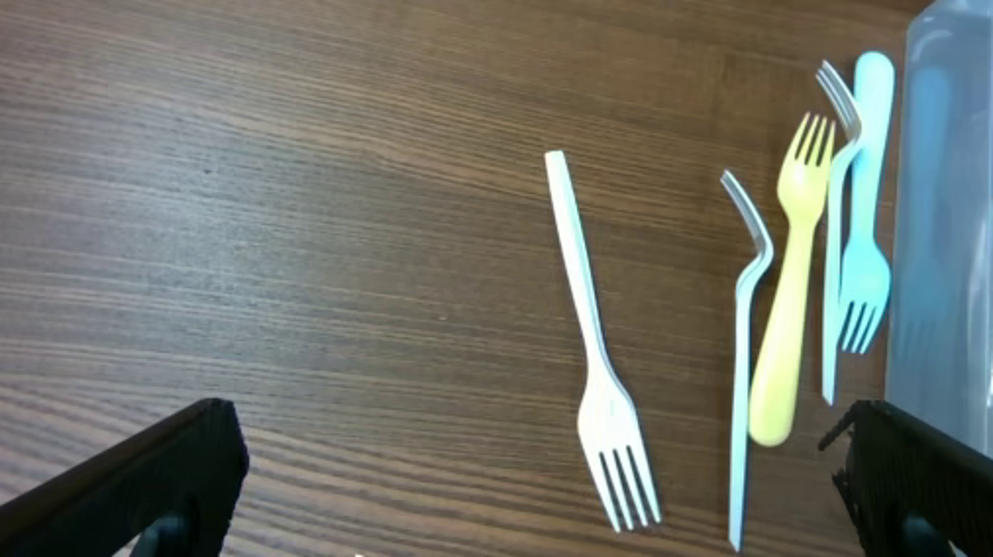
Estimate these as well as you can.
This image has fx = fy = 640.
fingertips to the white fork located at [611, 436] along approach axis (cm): 13.5
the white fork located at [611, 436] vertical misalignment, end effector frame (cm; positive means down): 14.1
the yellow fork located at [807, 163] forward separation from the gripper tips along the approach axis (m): 0.226
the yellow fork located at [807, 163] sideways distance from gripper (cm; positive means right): 13.1
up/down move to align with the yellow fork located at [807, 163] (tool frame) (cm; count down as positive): 5.0
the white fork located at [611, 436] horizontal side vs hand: right
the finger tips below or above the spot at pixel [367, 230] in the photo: below
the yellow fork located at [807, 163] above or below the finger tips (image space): above
